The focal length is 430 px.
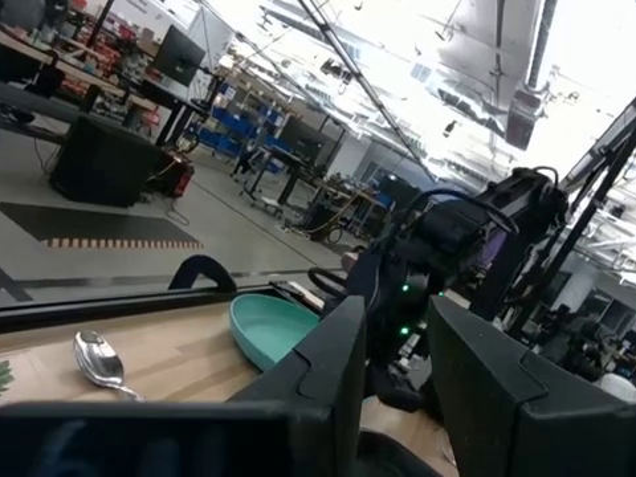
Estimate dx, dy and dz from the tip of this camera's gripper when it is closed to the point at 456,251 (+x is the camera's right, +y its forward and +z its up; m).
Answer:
(0.130, 0.348, 0.006)

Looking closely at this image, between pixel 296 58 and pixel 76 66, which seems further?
pixel 296 58

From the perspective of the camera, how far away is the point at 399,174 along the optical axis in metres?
5.70

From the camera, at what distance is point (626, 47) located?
2.76 metres

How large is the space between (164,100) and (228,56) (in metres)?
1.90

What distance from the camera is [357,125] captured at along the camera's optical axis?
566.3 centimetres

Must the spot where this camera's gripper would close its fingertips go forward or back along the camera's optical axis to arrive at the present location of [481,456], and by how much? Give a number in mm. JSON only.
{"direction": "back", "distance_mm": 40}

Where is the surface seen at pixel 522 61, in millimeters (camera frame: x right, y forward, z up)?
(1947, 3888, 1685)

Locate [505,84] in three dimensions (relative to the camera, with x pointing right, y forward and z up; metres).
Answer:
(2.031, 4.451, 1.673)

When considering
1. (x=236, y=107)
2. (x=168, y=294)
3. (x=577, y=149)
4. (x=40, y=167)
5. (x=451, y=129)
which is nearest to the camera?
(x=168, y=294)

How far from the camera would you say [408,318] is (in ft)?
1.55

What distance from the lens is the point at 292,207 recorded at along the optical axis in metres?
6.24

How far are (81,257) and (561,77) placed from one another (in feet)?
13.11

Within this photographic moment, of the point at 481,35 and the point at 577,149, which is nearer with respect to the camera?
the point at 481,35

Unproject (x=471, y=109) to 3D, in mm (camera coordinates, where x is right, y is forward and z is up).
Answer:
(1846, 5002, 1557)

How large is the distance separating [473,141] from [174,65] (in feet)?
11.33

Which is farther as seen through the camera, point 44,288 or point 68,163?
point 68,163

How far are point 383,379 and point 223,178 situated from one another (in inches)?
250.15

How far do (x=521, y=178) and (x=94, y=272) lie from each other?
2516 mm

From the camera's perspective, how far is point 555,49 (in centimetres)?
336.4

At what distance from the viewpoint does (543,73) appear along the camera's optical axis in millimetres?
3623

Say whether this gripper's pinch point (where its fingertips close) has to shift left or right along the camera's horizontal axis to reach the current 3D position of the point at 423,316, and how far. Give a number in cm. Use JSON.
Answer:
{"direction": "right", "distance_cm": 10.0}

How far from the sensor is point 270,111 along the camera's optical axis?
19.683 ft

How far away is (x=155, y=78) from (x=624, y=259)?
5.31 m

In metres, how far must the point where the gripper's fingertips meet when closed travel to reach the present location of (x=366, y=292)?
0.33

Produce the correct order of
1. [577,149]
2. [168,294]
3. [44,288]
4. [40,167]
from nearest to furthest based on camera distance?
[168,294] < [44,288] < [40,167] < [577,149]

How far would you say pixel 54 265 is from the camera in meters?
2.39
